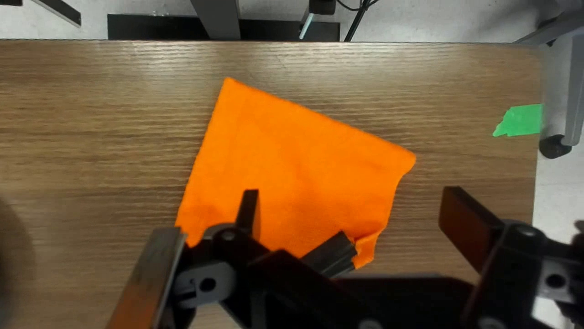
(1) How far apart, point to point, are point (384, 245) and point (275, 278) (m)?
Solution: About 0.227 meters, straight-line.
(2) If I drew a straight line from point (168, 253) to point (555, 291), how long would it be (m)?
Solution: Around 0.129 meters.
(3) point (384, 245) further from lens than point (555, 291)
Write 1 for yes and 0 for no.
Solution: 1
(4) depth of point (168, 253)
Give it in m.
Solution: Approximately 0.102 meters.
